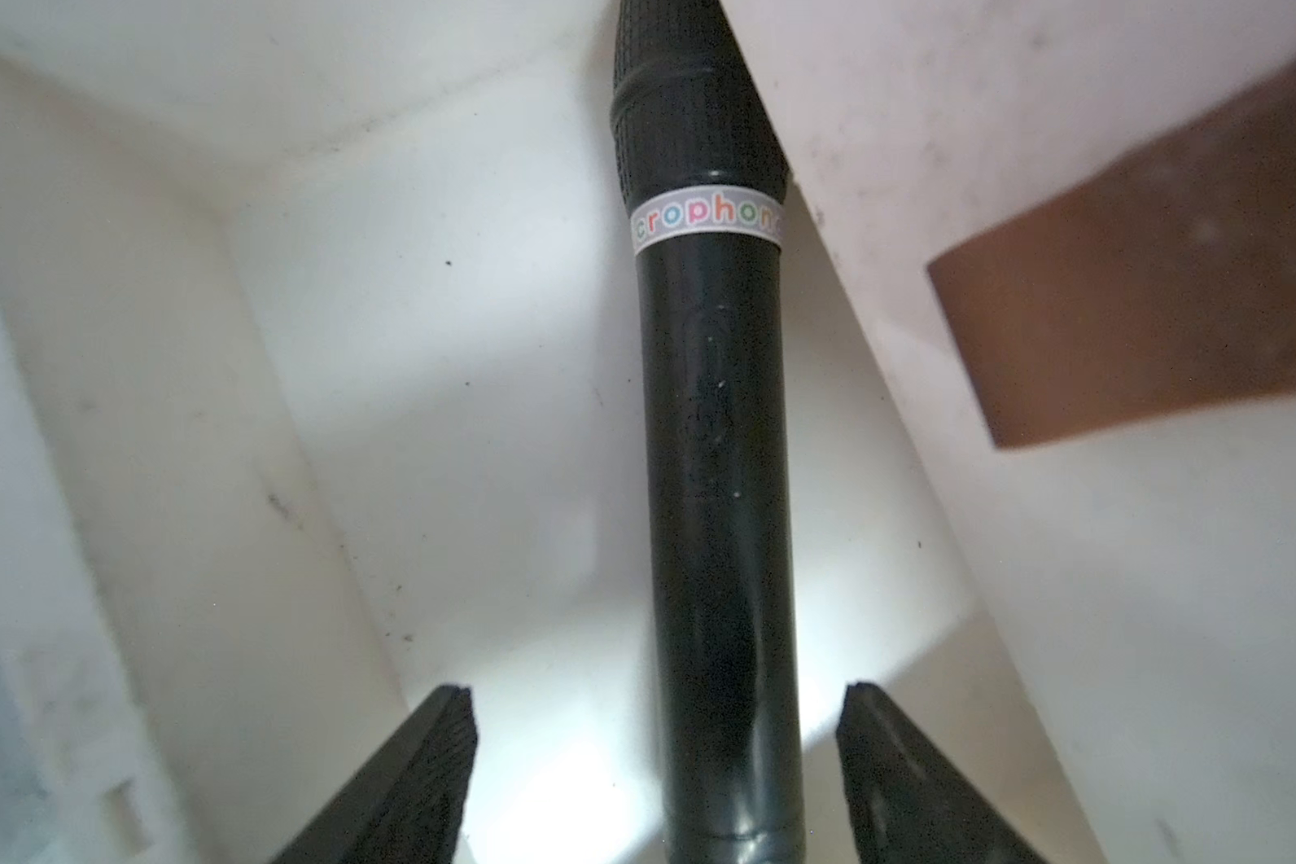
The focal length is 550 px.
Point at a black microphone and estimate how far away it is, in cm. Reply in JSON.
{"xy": [700, 158], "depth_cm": 11.9}
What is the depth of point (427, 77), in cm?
14.0
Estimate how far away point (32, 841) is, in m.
0.13
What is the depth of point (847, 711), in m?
0.10
